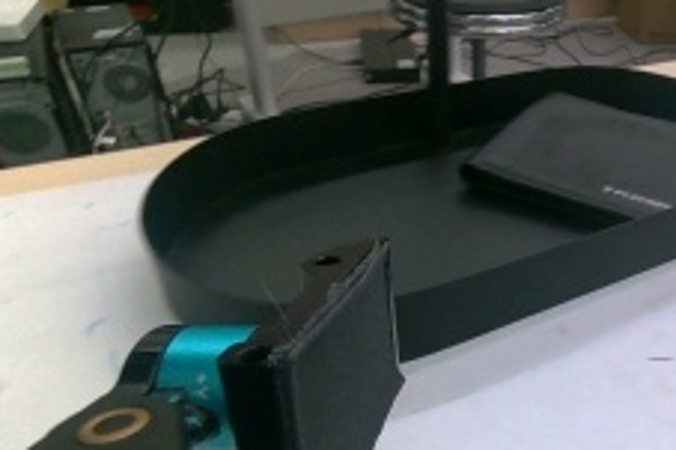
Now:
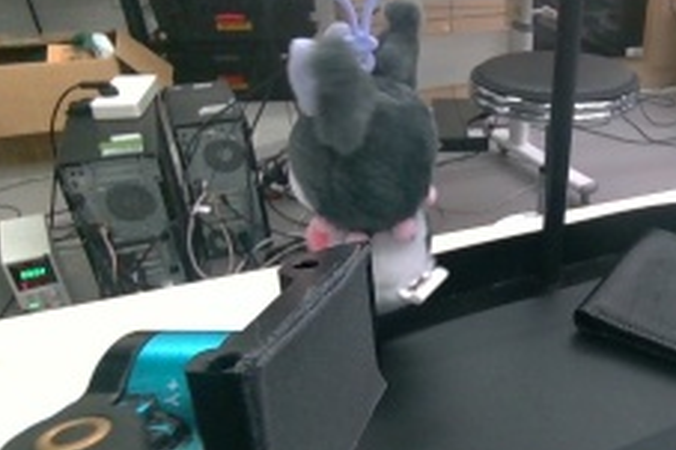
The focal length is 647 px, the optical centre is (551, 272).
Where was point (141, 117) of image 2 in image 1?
[25, 40]
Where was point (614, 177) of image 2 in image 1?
hidden
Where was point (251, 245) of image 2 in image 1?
hidden
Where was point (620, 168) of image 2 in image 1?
hidden
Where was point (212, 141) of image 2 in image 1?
[112, 67]
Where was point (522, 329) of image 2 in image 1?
[407, 187]
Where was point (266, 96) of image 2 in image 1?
[171, 22]
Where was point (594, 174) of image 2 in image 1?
hidden
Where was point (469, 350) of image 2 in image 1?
[347, 207]
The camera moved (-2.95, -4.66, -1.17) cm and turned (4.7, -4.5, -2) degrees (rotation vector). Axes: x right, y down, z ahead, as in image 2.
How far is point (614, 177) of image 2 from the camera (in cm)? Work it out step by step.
Same point in image 1: hidden, so can't triangulate
Estimated depth ≈ 204.1 cm
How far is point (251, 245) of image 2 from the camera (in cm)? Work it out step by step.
Same point in image 1: hidden, so can't triangulate
Estimated depth ≈ 154.6 cm
